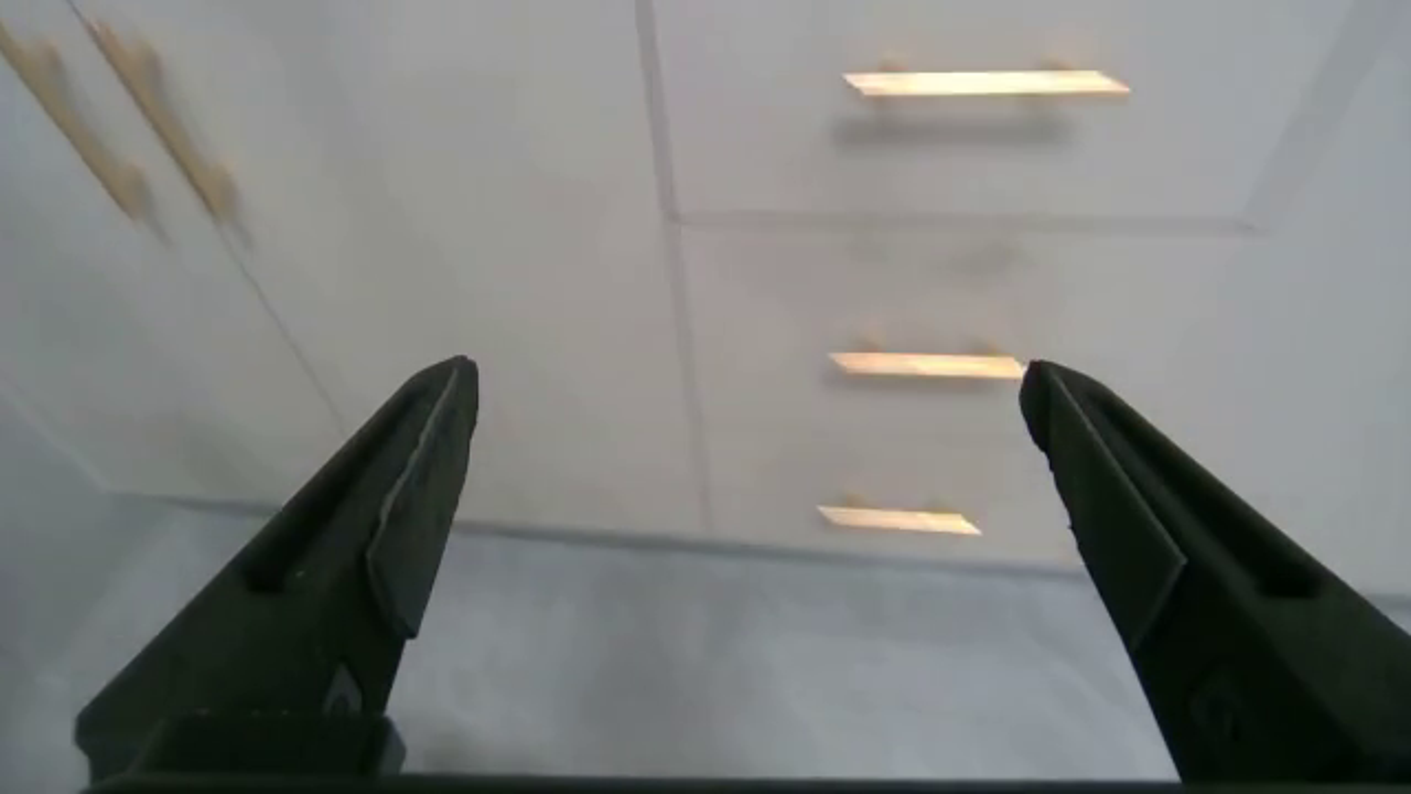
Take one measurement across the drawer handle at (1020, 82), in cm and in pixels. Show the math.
True size ≈ 16.2 cm
Edge pixels: (849, 82), (1121, 82)
Size in the image = 1121 - 849 = 272 px
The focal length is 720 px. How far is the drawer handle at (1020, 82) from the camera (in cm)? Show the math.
Distance from the camera = focal length × true size / size in the image = 720 × 16.2 / 272 = 42.9 cm
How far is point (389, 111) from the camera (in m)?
0.523
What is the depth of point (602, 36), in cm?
46.5
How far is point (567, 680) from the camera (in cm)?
82.7
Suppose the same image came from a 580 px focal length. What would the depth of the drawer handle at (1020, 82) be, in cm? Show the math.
Distance from the camera = focal length × true size / size in the image = 580 × 16.2 / 272 = 34.5 cm
